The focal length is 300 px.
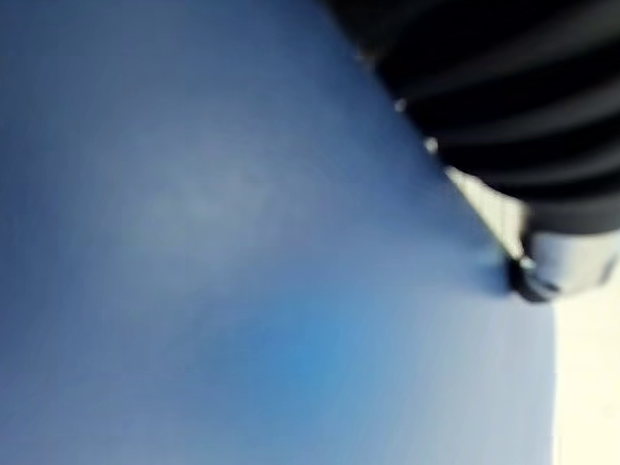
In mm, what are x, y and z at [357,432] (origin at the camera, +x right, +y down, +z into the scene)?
(14, 57, 84)

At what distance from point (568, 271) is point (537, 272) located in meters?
0.025

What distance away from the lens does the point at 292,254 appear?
7.1 cm

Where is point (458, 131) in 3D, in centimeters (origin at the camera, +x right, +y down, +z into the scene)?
(6.1, -4.2, 12.2)

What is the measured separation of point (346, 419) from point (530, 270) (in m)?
0.149

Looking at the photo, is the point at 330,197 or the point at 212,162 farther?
the point at 330,197

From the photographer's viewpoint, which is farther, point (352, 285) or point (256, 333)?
point (352, 285)

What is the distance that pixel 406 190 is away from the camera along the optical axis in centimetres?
12.0

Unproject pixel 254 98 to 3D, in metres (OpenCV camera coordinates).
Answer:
(-0.012, -0.029, 0.066)

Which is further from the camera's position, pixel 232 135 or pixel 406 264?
pixel 406 264

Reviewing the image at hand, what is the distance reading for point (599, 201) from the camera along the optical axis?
6.19 inches

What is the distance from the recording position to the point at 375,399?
9.4cm

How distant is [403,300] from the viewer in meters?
0.142

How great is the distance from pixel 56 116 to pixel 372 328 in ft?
0.334

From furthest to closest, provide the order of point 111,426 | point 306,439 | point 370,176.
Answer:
point 370,176 → point 306,439 → point 111,426

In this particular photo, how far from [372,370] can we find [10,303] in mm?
91

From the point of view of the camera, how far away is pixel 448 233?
13.3cm

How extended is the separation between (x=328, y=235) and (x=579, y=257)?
160 mm

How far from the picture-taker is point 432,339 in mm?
159

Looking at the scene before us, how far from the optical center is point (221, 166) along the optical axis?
6.1 centimetres

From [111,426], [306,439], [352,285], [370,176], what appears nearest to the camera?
[111,426]

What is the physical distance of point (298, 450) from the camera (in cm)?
6.9

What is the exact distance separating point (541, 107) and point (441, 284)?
0.309 feet
